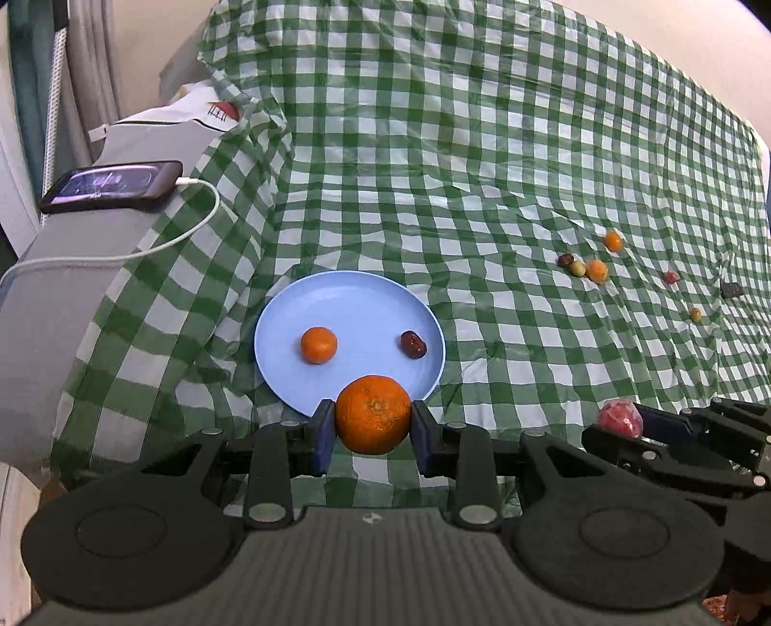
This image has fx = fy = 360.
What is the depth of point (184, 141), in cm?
37.1
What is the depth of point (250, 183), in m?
0.45
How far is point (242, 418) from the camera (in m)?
0.29
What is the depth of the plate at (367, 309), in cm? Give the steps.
Physical size: about 20.1 cm
Edge pixels: (255, 353), (439, 325)
Size in the image = sqrt((439 - 255)^2 + (353 - 325)^2) = 186 px
Depth = focal length * physical size / size in the image = 360 * 20.1 / 186 = 38.9 cm
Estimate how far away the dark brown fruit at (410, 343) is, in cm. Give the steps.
Physical size: about 3.2 cm
Edge pixels: (402, 334), (422, 356)
Size in the image = sqrt((422 - 402)^2 + (356 - 334)^2) = 30 px
Depth = focal length * physical size / size in the image = 360 * 3.2 / 30 = 38.4 cm
